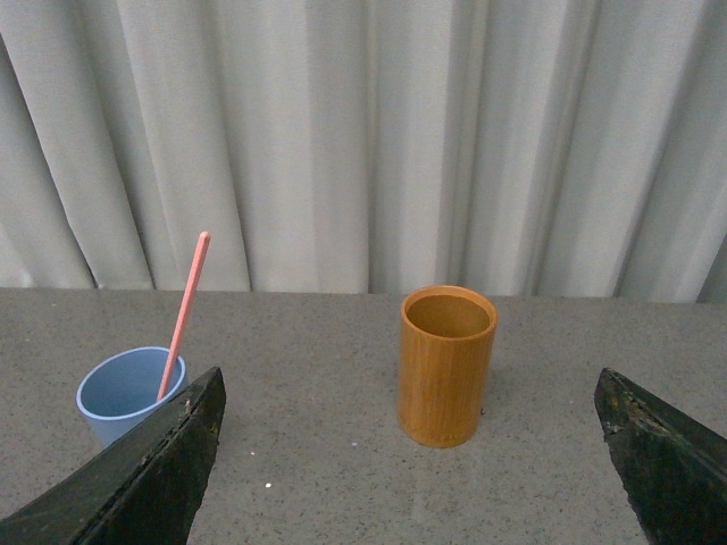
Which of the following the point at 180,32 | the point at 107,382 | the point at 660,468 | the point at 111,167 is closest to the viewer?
the point at 660,468

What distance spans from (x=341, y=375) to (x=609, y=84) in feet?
1.543

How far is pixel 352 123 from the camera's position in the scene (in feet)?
1.769

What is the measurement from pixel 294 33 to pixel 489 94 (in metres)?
0.246

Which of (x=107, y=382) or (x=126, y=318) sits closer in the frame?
(x=107, y=382)

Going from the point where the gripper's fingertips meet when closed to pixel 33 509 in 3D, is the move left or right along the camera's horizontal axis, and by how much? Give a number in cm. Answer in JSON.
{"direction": "left", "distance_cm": 5.3}

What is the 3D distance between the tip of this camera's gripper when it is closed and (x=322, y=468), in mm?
341

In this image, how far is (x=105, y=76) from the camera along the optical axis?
21.32 inches

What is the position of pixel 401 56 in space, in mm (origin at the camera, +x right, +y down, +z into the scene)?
(43, -256, 518)

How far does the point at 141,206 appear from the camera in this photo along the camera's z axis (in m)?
0.616

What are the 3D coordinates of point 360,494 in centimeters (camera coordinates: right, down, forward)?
(-0.3, 18.4, 38.2)

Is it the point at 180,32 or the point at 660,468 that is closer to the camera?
the point at 660,468

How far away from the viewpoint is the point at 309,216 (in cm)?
59.2

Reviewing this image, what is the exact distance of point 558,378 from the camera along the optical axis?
1.651 ft

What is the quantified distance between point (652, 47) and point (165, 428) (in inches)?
24.26

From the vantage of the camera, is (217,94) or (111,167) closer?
(217,94)

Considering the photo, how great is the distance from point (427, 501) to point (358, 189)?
37.2 cm

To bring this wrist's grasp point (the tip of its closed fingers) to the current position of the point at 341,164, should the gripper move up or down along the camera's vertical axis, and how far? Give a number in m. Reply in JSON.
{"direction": "up", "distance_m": 0.163}

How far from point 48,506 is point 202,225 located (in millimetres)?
572

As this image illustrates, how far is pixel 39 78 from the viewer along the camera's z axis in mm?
495

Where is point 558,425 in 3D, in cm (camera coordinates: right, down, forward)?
(19.3, 14.6, 44.6)

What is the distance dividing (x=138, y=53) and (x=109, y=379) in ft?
1.136

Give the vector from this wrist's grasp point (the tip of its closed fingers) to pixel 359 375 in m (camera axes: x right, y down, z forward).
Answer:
(-0.013, 0.086, 0.406)

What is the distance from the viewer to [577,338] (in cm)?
56.6

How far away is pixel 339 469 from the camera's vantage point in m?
0.403

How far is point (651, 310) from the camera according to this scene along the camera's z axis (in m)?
0.617

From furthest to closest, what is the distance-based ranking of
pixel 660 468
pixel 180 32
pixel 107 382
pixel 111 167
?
pixel 111 167 > pixel 180 32 > pixel 107 382 > pixel 660 468
